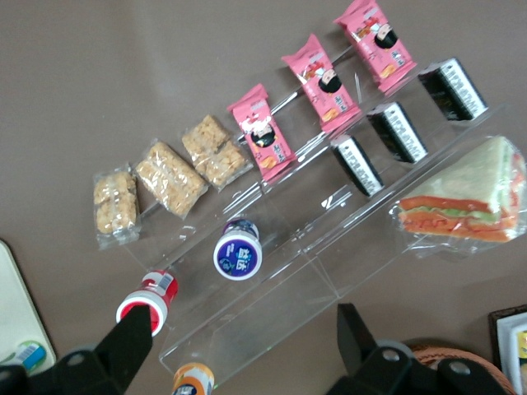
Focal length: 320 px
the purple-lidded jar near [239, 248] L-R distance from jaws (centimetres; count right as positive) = -2
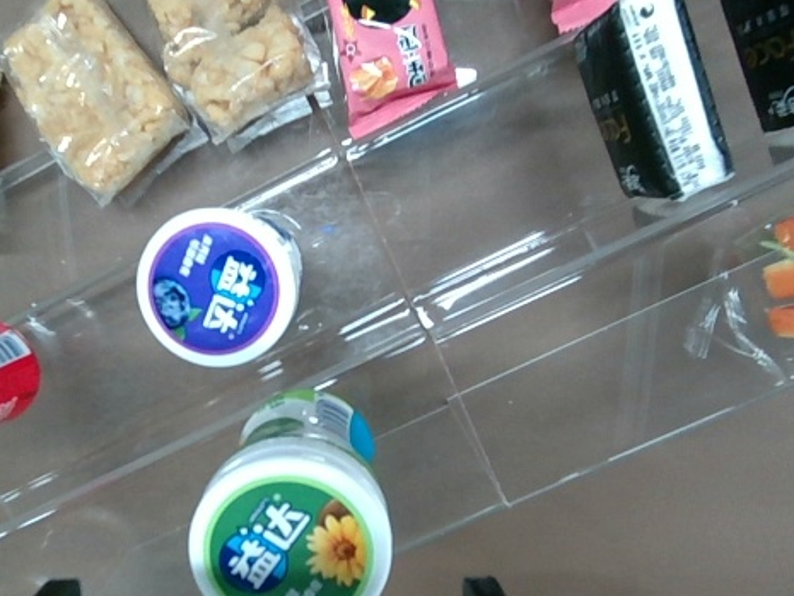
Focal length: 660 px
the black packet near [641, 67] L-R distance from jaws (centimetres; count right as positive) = 12
